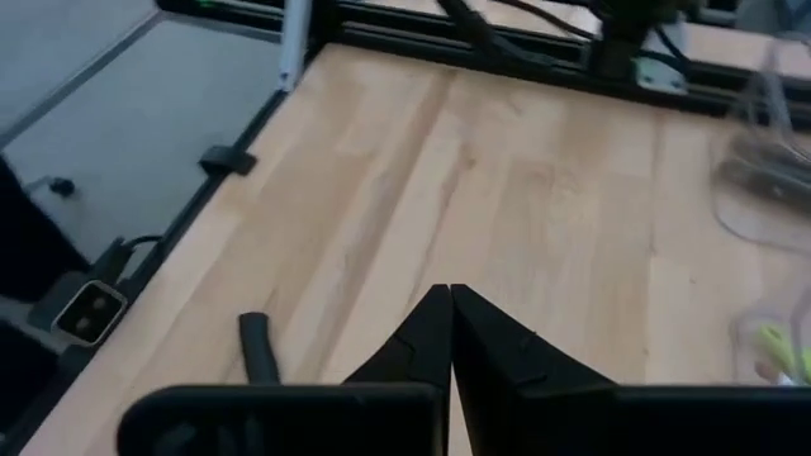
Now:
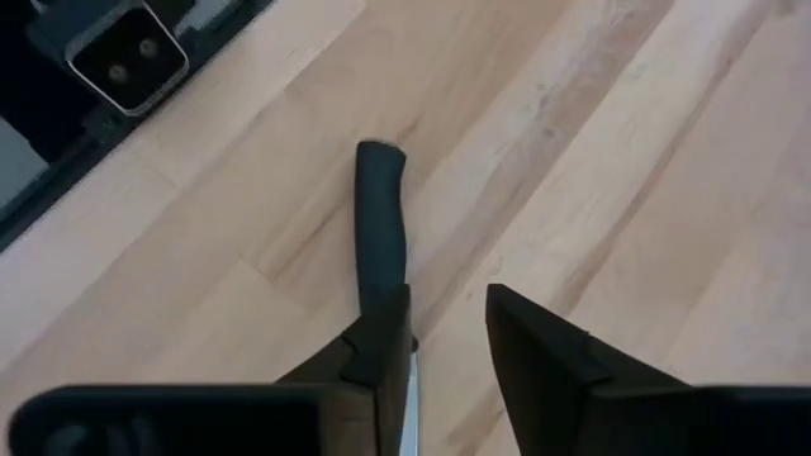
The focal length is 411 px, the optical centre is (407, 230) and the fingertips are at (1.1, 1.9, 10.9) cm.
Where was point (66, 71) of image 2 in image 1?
[51, 332]
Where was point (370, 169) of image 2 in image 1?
[246, 331]
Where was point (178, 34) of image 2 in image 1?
[117, 285]
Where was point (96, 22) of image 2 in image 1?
[69, 299]
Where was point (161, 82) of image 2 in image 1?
[110, 320]
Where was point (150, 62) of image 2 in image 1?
[100, 311]
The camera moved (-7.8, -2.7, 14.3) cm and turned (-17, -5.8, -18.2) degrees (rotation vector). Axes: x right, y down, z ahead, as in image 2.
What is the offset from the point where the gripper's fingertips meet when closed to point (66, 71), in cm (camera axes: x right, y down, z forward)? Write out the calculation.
Match in image 1: (51, 332)
Lens distortion: small
Corrected for the turn = (51, 332) rotated by (17, 5.8, 18.2) degrees = (120, 105)
Disparity in x = 120 - 66 = 54 px
Pixels from centre = 120 - 407 = -287 px
Depth = (focal length * move right - pixels from centre * move ahead) / disparity = (411 * (-7.8) - (-287) * 14.3) / 54 = (-3205.8 - (-4104.1)) / 54 = 898.3 / 54 = 16.6 cm
Right of the camera ~ -14.0 cm
Down from the camera ~ -6.5 cm
From the fingertips = (right, down, depth) - fingertips = (-14.0, -6.5, 16.6) - (1.1, 1.9, 10.9) = (-15.1, -8.4, 5.7) cm
Between the fingers? no
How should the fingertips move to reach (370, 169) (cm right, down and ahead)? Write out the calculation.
Match in image 1: (246, 331)
Lens distortion: small
Corrected for the turn = (246, 331) rotated by (17, 5.8, 18.2) degrees = (290, 162)
Disparity in x = 290 - 370 = -80 px
Pixels from centre = 290 - 407 = -117 px
Depth = (focal length * move right - pixels from centre * move ahead) / disparity = (411 * (-7.8) - (-117) * 14.3) / (-80) = (-3205.8 - (-1673.1)) / (-80) = -1532.7 / (-80) = 19.2 cm
Right of the camera = (x - centre x) * depth / focal length = (370 - 407) * 19.2 / 411 = -1.7 cm
Down from the camera = (y - centre y) * depth / focal length = (169 - 230) * 19.2 / 411 = -2.8 cm
From the fingertips = (right, down, depth) - fingertips = (-1.7, -2.8, 19.2) - (1.1, 1.9, 10.9) = (-2.8, -4.7, 8.3) cm
Between the fingers? no
